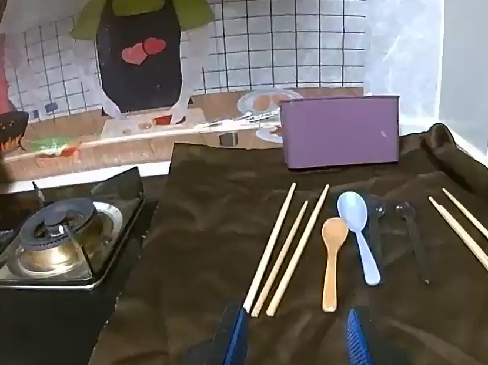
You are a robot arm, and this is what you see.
(1) In the real world, how wide is the purple holder? Measure in inches. Digits only.
Solution: 4.2
(2) Please tell me the depth of the gas stove @ <17, 303> as seen from the camera. Measure in inches. Digits only.
Solution: 12.2
(3) Guess how far the wooden spoon @ <334, 232> is from the lens. Measure in inches. Digits only.
Solution: 16.2
(4) Give me the range from the camera to the purple holder. Measure in inches. Digits only.
Solution: 21.0
